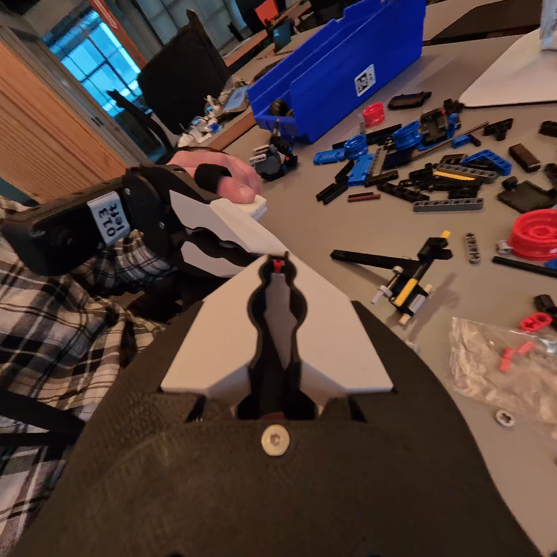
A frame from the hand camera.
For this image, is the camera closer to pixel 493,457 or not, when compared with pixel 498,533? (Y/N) N
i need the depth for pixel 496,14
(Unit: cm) 39.4 cm
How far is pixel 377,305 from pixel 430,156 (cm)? 20.6 cm
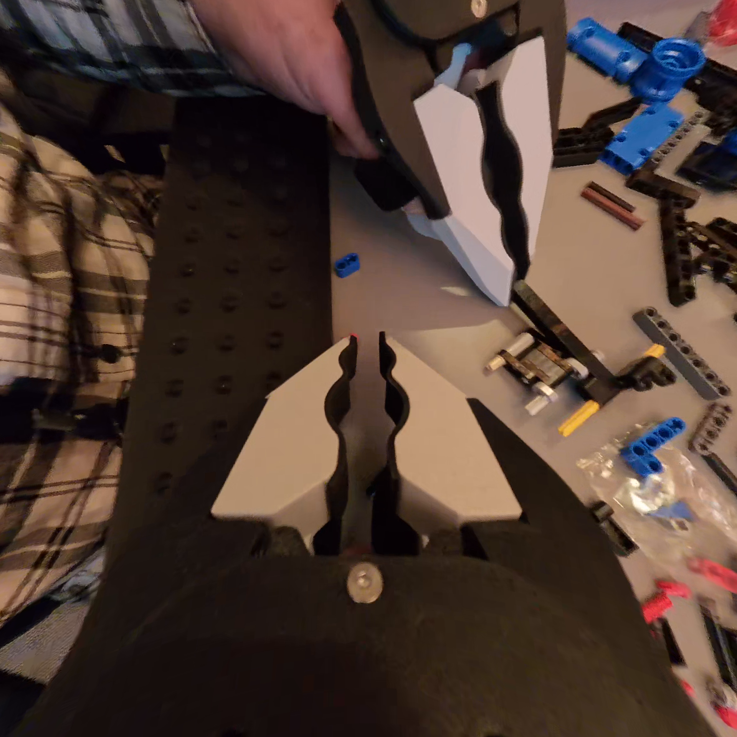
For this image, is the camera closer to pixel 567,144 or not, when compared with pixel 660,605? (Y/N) N
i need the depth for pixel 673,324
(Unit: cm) 16.9 cm
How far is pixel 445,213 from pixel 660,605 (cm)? 18.8 cm
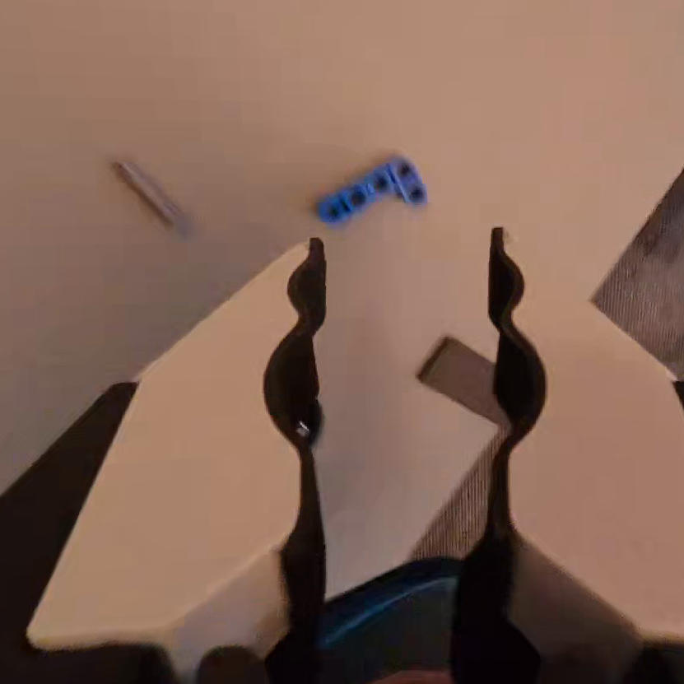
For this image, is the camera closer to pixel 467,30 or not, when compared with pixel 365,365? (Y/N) Y
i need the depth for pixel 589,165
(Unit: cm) 20.6 cm
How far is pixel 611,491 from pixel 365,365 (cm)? 14.7 cm
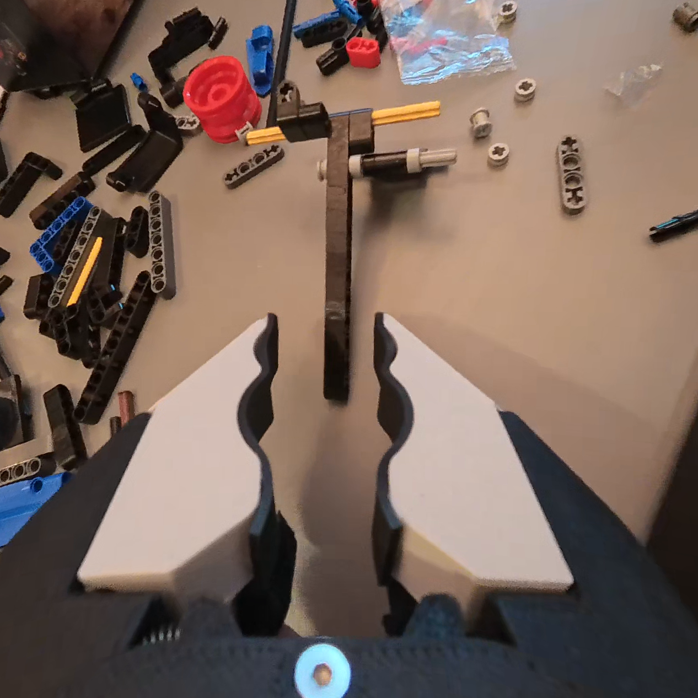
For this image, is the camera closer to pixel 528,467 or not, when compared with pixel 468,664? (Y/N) N
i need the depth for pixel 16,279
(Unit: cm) 22.7 cm
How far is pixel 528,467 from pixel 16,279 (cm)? 26.1 cm
